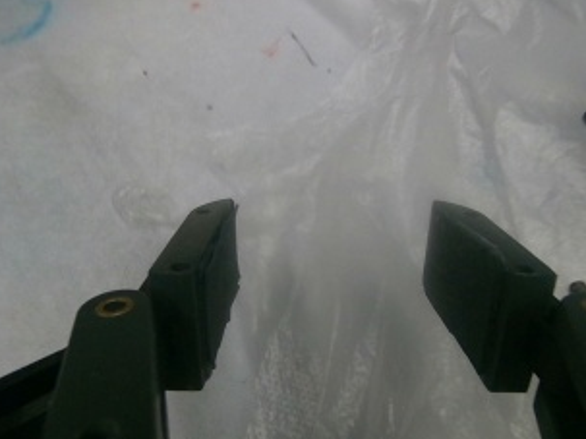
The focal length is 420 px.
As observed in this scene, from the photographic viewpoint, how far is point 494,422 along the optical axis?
0.105 meters

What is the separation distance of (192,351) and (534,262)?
0.204ft

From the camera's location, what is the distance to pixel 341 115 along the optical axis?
0.501 feet

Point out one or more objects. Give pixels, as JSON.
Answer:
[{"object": "clear plastic bag", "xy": [345, 229]}]

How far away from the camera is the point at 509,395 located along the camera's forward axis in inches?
4.22

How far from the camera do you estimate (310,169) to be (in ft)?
0.464

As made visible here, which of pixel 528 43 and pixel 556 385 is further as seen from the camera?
pixel 528 43

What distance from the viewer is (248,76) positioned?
0.162 metres

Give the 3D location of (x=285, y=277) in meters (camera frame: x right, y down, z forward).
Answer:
(-0.002, 0.017, 0.124)

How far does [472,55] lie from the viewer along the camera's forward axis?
0.165m

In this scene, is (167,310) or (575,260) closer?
(167,310)

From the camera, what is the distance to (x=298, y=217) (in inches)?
5.23

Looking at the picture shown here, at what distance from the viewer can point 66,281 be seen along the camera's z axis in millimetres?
123

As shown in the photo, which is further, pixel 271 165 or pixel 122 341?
pixel 271 165

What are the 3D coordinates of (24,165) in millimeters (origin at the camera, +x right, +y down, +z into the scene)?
(-91, -18, 142)

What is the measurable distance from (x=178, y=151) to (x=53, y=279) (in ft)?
0.183

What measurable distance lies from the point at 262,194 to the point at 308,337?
1.89 inches

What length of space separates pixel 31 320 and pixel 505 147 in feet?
0.519
